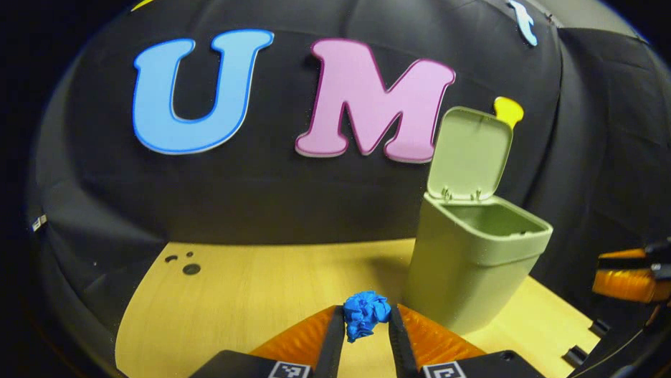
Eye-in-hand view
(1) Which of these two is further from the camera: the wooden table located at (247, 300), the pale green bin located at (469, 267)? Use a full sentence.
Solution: When the wooden table located at (247, 300) and the pale green bin located at (469, 267) are compared by camera distance, the farther is the wooden table.
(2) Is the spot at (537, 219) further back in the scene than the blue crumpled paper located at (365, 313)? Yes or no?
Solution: Yes
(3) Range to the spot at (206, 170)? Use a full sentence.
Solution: From where the picture was taken, the spot at (206, 170) is about 18.0 in away.
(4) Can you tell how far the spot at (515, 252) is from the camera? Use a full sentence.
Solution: Relative to the camera, the spot at (515, 252) sits at a depth of 8.9 in.
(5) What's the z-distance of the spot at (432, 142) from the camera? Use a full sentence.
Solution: Along the camera's viewing axis, the spot at (432, 142) is 20.2 in out.
